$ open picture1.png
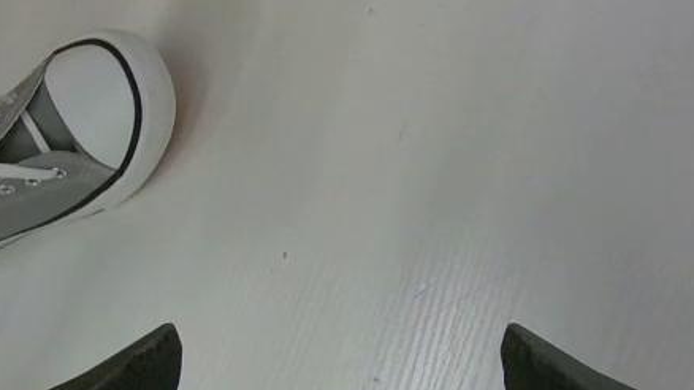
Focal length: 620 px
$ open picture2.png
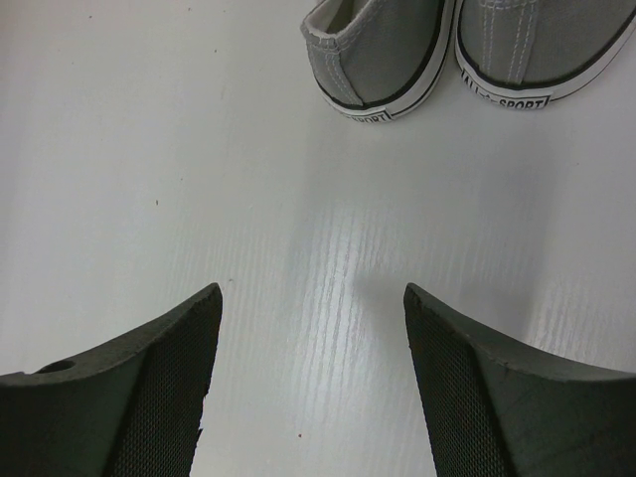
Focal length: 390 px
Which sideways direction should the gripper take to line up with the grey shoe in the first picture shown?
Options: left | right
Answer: left
